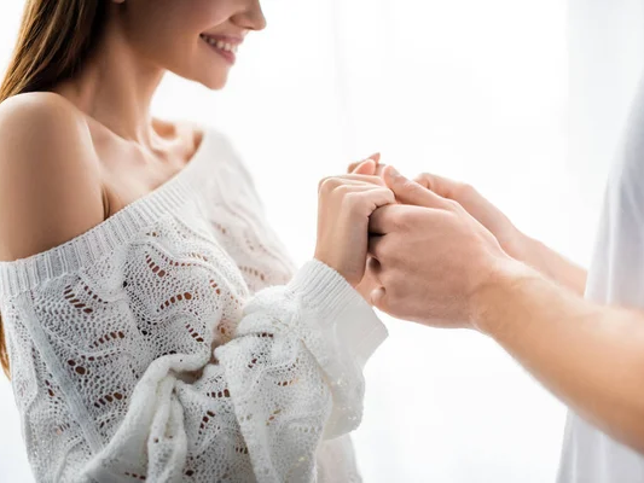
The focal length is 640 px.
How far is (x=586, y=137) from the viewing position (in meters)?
1.49

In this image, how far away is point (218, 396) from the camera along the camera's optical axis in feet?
2.86

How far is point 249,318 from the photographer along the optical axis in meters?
0.93

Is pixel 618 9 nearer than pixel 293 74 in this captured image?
Yes

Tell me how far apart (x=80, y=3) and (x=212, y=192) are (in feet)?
1.29

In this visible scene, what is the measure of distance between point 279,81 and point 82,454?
127 cm

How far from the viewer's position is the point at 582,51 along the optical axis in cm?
145

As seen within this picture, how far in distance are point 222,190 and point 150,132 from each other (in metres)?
0.18

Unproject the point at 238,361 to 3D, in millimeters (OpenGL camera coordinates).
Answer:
(-113, -163, -872)

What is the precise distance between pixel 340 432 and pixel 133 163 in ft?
1.80

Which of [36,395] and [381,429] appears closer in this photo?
[36,395]

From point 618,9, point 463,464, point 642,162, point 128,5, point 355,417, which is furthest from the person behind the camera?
point 463,464

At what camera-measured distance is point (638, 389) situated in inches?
23.7

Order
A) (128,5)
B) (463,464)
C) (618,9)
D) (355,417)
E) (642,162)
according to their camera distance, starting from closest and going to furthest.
(642,162) < (355,417) < (128,5) < (618,9) < (463,464)

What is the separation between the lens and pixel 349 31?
5.73ft

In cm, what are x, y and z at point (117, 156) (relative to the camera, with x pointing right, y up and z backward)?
(-33, 14, -104)

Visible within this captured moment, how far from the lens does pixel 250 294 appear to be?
3.76 ft

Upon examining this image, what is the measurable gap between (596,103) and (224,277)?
3.20ft

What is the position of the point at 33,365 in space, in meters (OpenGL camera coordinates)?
(-0.39, -0.17, -0.86)

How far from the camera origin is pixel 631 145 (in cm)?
74

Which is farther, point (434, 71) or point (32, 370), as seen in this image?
point (434, 71)

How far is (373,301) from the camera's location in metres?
1.05

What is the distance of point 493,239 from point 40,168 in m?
0.64
